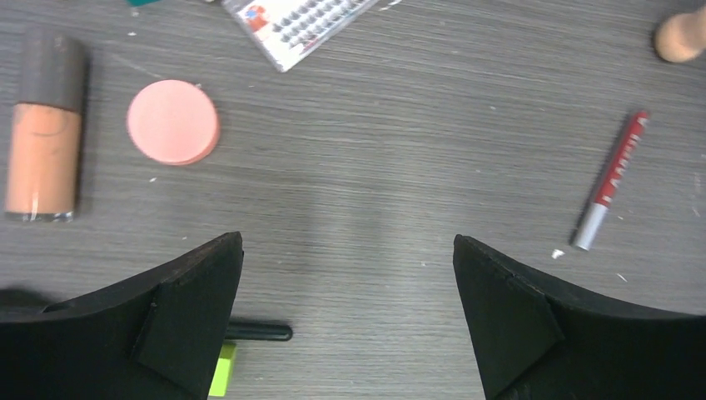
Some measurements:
1. From the viewpoint of someone looking back toward the camera, is the tan bottle at pixel 42,168 right of the red pencil at pixel 631,135? Answer in JSON.
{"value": "yes"}
2. If this camera image were flipped horizontally once, which side of the pink round compact at pixel 172,117 would the red pencil at pixel 631,135 be on: right or left? Answer in JSON.
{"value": "left"}
3. Which side border of the image, left or right, has less space between it and the tan bottle at pixel 42,168? Answer in JSON.
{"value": "left"}
